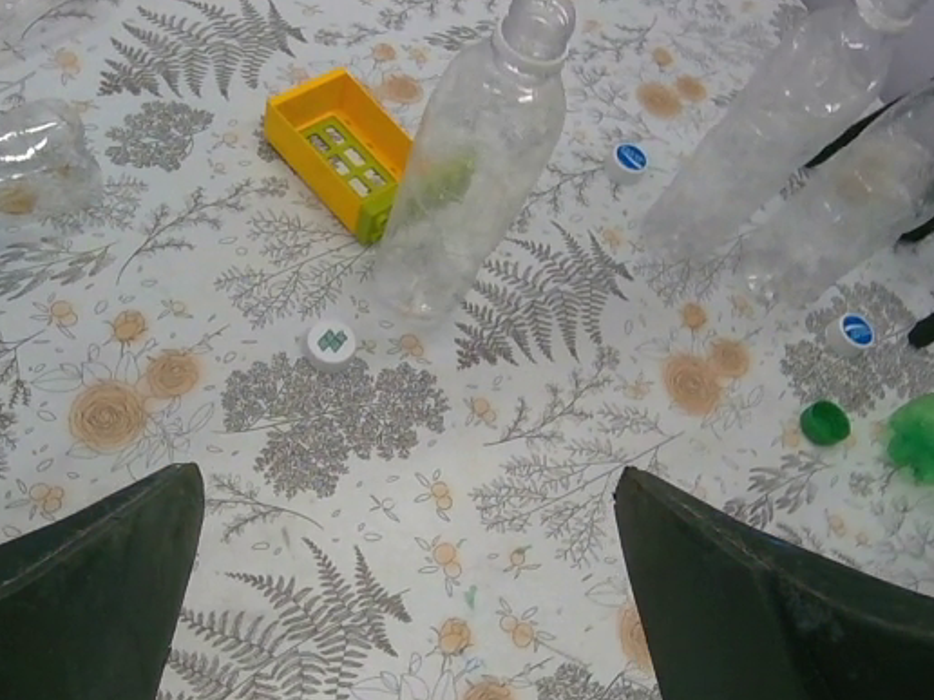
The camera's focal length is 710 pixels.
Is it untrue that the white cap located at <328, 346> is not right of the bottle located at <493, 120>?
Answer: No
If this photo were printed on thin paper and viewed through the back against a light, would the white cap located at <328, 346> appear to the right or left of the bottle located at <493, 120>?
Answer: Right
Would turning the camera to the left make the small green cap located at <822, 420> drift toward the edge of the frame?
Answer: Yes
If someone denied that the bottle located at <493, 120> is nearer the camera than the small green cap located at <822, 420>, would they be right or wrong?
Answer: Wrong
Seen from the camera, to align the gripper with the small green cap located at <822, 420>, should I move the small green cap located at <822, 420> left or right?
Answer: Left
